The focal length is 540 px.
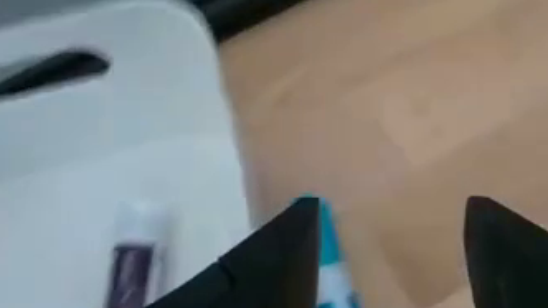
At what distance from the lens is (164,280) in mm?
223

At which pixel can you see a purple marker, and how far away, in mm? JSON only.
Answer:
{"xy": [136, 272], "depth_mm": 222}

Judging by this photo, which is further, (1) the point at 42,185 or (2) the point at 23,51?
(1) the point at 42,185

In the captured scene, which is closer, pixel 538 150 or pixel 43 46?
pixel 43 46

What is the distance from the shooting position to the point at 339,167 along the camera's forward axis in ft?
0.752

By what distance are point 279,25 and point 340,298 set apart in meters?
0.139

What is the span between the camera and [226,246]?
22.4 centimetres

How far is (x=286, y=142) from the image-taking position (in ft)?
0.782

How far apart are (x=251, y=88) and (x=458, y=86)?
96 millimetres

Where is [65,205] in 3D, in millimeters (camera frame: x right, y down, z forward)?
(-89, 22, 241)

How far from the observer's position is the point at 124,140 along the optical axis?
0.240 meters

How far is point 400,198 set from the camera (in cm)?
21.9

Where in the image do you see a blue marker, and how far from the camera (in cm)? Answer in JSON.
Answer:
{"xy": [337, 307], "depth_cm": 19.1}

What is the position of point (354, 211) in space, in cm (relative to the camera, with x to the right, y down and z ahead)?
(3.4, 2.4, 22.1)

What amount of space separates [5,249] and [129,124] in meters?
0.074

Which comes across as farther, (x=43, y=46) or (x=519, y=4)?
(x=519, y=4)

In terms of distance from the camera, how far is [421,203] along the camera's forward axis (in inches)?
8.52

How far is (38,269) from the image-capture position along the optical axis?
0.231 m

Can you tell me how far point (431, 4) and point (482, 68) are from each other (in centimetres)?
4.4

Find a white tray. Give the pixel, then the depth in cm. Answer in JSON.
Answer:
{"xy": [14, 173], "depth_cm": 24.4}
